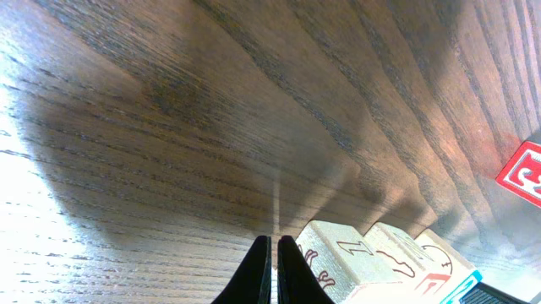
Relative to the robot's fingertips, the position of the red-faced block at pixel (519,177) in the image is higher.
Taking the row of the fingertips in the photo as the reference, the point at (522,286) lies below it.
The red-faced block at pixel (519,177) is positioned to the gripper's right.
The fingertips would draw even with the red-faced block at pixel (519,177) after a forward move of 6.7 cm.
